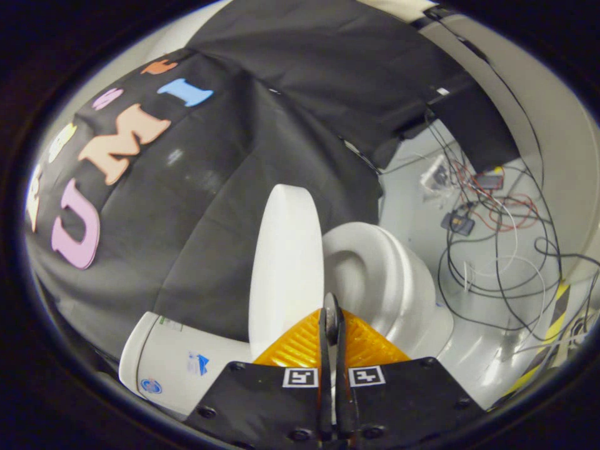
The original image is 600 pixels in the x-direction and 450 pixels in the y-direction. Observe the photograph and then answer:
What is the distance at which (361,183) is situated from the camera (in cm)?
97.9

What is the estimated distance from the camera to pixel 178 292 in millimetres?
571

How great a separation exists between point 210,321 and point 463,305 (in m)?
0.77

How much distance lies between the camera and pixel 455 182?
19.89 inches

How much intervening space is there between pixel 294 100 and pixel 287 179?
49.7cm

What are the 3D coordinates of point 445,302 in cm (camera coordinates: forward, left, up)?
(35.5, -33.4, -20.7)

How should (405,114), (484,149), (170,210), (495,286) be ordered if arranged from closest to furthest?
(495,286) < (484,149) < (170,210) < (405,114)

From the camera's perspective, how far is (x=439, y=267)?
1.420 ft

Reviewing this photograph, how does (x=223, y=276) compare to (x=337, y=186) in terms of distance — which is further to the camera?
(x=337, y=186)

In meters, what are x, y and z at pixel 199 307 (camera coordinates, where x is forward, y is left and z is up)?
(0.596, 0.359, -0.315)

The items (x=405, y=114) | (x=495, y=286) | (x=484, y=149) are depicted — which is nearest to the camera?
(x=495, y=286)

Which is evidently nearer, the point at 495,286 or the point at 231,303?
the point at 495,286

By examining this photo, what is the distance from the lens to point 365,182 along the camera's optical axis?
1.00 metres

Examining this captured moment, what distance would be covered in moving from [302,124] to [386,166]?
52.0 cm

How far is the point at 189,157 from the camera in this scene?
651 millimetres

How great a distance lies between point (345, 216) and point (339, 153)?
1.196ft

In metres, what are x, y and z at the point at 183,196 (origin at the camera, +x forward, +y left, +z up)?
(0.634, 0.415, 0.117)

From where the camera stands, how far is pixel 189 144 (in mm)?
651

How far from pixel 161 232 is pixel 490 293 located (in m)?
0.93

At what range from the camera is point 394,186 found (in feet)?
2.80

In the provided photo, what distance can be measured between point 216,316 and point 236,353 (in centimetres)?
27.5

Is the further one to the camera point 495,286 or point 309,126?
point 309,126

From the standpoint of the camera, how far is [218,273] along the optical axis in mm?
655
